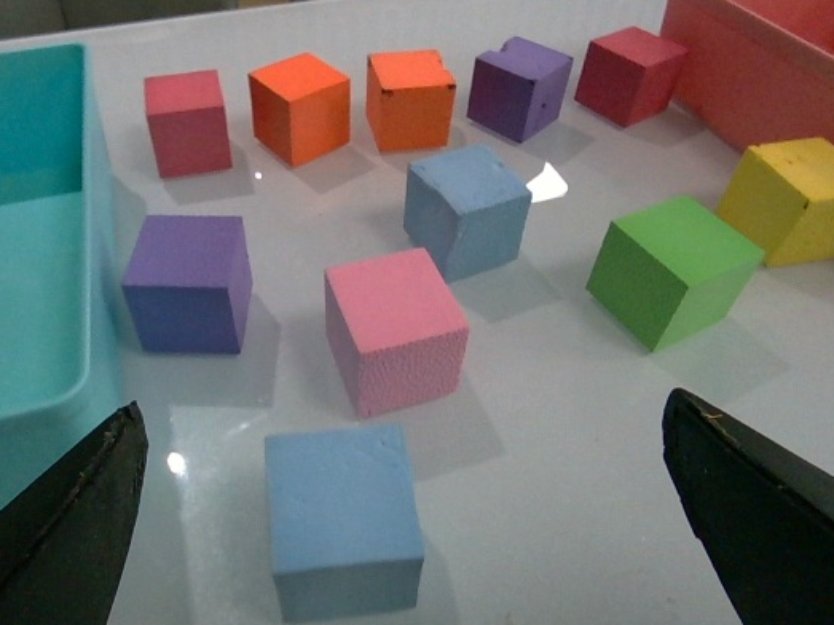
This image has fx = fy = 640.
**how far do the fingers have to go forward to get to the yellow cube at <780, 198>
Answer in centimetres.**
29.7 cm.

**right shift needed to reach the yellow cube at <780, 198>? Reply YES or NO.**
YES.

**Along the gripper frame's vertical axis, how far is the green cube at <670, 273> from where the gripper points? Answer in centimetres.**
Down: 10.9 cm.

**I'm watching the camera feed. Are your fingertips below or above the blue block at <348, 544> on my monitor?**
Above.

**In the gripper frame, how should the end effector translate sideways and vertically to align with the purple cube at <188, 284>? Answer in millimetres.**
Left: 82 mm; down: 110 mm.

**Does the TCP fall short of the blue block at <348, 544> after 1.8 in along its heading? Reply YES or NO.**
YES.

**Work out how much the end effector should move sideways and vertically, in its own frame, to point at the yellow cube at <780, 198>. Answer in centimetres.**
Right: 28.5 cm; down: 9.9 cm.

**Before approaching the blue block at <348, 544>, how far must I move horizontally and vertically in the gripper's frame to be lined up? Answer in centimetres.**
Left: 0.1 cm; down: 14.4 cm.

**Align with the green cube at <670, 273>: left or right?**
Right.

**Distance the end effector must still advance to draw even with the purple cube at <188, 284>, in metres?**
0.210 m.

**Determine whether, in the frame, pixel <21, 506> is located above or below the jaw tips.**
Below.

